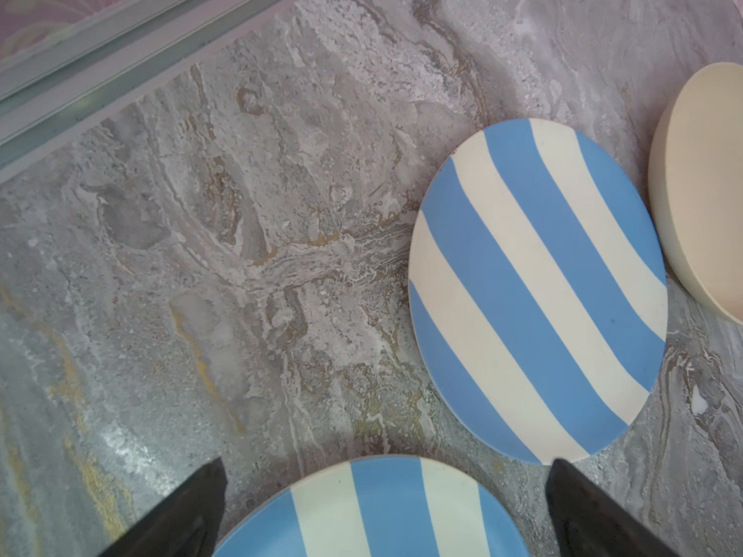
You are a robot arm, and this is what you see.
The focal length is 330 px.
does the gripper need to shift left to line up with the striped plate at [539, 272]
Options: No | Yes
No
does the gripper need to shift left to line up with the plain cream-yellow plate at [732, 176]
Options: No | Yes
No
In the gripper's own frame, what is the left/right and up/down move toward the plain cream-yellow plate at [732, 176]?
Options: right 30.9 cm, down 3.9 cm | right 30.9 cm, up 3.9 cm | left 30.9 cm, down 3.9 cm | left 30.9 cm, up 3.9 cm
right 30.9 cm, up 3.9 cm
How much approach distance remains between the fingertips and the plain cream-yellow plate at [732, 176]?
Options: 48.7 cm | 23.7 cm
23.7 cm
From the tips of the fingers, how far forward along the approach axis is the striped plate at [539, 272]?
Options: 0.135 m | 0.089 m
0.135 m
